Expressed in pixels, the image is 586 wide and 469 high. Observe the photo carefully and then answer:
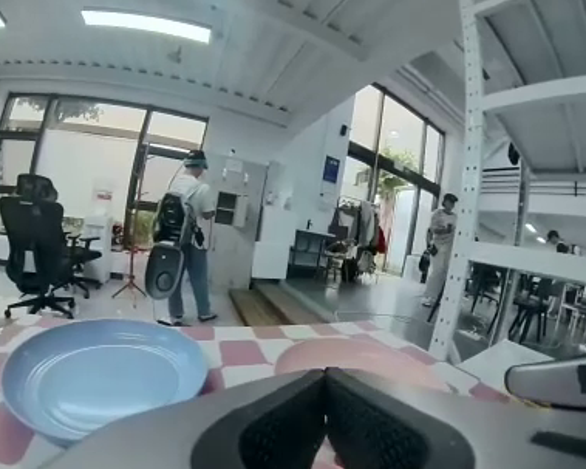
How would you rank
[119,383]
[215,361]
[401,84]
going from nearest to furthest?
[119,383] < [215,361] < [401,84]

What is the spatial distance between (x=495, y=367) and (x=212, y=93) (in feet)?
13.271

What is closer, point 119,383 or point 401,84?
point 119,383

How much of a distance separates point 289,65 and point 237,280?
108.88 inches

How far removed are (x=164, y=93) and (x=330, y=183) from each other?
9.830ft

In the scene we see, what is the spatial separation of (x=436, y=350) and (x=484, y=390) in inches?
9.90

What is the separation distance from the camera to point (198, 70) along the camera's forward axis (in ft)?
8.873

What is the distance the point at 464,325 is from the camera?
79.33 inches

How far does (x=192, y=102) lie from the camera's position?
3.186 m

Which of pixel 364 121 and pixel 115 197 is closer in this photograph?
pixel 115 197

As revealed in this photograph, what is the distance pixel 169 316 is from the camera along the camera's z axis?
2093mm

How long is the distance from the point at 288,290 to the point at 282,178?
156.6 centimetres

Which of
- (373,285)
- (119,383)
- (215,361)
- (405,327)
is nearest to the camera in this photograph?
(119,383)

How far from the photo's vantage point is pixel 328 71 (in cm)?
240.3

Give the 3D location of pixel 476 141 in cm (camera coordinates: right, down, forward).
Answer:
(48.4, -26.5, 49.8)

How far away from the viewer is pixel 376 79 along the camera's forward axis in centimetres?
203.2

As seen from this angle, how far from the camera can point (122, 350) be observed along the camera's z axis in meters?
0.286

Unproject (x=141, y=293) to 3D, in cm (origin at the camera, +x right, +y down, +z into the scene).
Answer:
(-182.5, 66.2, 252.7)

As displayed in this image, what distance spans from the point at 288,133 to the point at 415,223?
4.011m

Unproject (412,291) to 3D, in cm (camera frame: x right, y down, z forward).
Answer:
(214.7, 102.0, 378.4)

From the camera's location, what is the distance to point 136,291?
2553mm

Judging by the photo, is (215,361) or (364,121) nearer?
(215,361)

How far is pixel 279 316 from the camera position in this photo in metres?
2.236
